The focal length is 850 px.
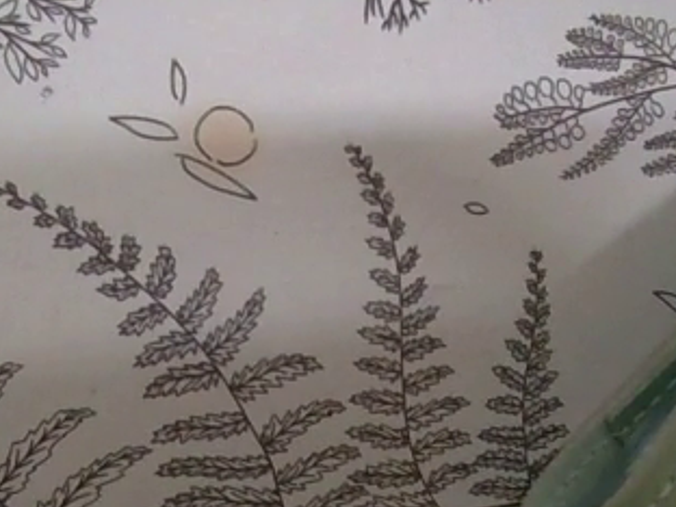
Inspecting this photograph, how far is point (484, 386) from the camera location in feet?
0.364

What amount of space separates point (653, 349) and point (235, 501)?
0.198 feet

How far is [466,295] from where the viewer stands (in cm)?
11.0

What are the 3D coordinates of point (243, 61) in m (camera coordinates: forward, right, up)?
(0.103, -0.012, 0.023)

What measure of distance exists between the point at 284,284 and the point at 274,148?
1.7cm

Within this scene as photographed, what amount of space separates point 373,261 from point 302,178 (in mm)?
14

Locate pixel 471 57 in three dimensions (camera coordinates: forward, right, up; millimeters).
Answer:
(111, 17, 25)

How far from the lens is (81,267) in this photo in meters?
0.097

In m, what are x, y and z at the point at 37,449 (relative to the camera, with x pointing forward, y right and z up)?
(0.095, -0.035, -0.023)

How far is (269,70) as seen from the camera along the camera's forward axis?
104mm

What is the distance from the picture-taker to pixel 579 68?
0.379 ft

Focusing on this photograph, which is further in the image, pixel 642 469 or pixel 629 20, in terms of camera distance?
pixel 629 20

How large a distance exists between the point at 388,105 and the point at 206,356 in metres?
0.039

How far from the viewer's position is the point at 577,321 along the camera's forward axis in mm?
115

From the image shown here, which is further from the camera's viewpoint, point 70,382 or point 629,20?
point 629,20

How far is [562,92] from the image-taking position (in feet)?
0.377

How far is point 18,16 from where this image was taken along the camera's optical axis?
95mm

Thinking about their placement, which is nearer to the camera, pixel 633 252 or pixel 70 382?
pixel 70 382

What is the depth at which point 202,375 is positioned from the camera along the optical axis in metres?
0.100

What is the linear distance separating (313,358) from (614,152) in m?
0.050
